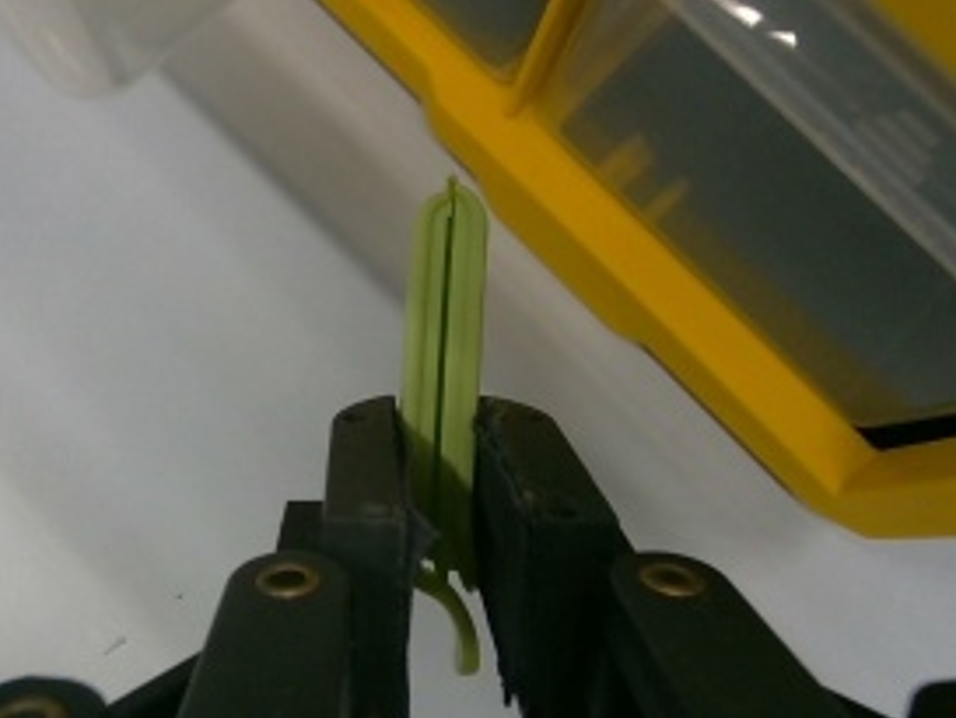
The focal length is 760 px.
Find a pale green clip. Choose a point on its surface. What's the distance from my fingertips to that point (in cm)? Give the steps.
Where the fingertips would meet: pixel (433, 460), depth ≈ 11.2 cm
Pale green clip: pixel (442, 302), depth ≈ 8.5 cm
Forward = object depth − fingertip depth = 8.5 − 11.2 = -2.7 cm
Right of the fingertips ≈ -0.1 cm
Down from the fingertips ≈ -1.9 cm
Total distance = √(forward² + right² + down²) = √((-2.7)² + (-0.1)² + (-1.9)²) = 3.3 cm
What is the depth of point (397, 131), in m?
0.216
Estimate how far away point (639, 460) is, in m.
0.203
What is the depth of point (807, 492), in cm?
18.7
